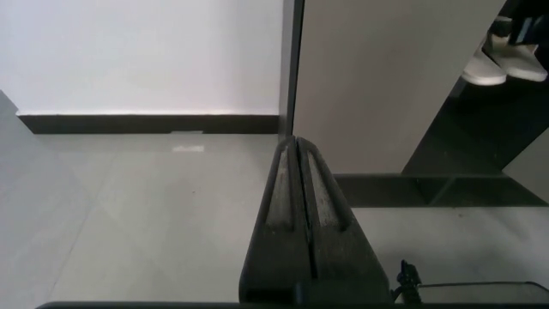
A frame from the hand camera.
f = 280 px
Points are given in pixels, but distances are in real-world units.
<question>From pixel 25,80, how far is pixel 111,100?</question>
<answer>16.3 centimeters</answer>
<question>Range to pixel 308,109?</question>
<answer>37.1 centimeters</answer>
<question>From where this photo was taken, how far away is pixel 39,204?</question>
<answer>58.0 centimeters</answer>
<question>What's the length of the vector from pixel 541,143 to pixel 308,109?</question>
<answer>40.6 centimeters</answer>
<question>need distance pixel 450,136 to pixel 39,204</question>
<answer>86.5 centimeters</answer>
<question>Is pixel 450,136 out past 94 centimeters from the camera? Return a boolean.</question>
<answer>False</answer>
